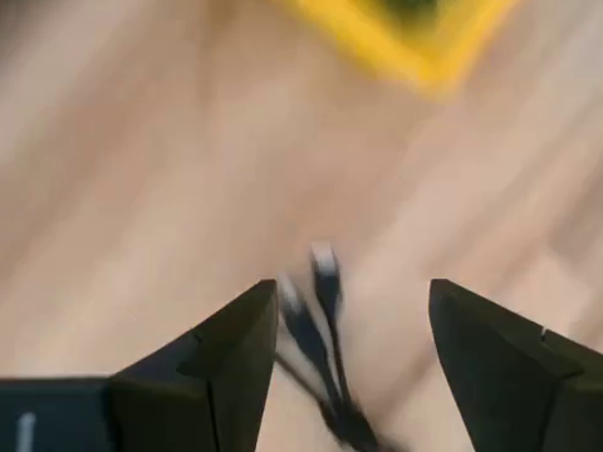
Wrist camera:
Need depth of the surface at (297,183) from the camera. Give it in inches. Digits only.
6.9

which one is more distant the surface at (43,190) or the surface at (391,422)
surface at (391,422)

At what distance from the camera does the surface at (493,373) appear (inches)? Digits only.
2.9

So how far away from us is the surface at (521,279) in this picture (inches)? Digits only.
7.5

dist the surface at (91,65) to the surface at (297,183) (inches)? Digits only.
3.6

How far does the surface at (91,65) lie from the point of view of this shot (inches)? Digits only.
6.4

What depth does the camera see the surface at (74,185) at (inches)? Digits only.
6.5

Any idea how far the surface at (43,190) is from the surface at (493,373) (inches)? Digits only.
6.7

